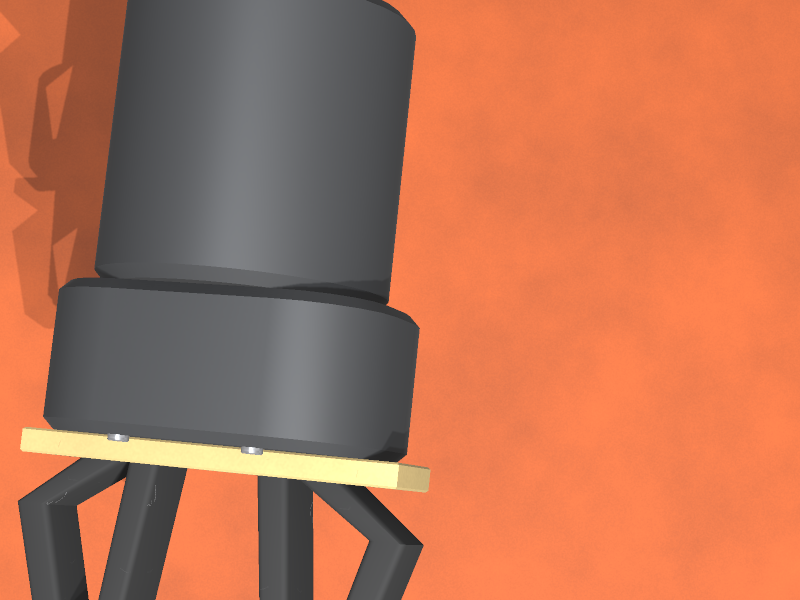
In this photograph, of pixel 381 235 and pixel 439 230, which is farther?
pixel 439 230

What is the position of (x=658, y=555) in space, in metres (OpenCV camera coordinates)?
(0.110, 0.108, 0.719)

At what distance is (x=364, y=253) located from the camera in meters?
0.393

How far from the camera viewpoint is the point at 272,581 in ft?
1.279

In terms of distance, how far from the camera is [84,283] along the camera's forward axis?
1.300ft

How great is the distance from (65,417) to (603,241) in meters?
0.385

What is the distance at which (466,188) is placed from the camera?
736mm

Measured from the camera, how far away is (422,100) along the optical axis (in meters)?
0.740

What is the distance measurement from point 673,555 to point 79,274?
28.0cm

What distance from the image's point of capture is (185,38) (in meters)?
0.387

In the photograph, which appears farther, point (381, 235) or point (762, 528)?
point (762, 528)

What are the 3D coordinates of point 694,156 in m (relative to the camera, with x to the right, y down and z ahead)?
(0.129, -0.063, 0.743)

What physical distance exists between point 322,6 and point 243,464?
10.7cm

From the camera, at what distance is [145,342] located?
38.6cm

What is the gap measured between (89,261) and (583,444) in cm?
22.5

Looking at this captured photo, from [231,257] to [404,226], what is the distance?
1.174 feet

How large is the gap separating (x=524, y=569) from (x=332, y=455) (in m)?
0.353

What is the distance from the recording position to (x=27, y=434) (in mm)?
413

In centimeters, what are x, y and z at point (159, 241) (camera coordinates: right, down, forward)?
(-5.4, -1.3, 38.2)

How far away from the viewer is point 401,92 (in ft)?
1.333
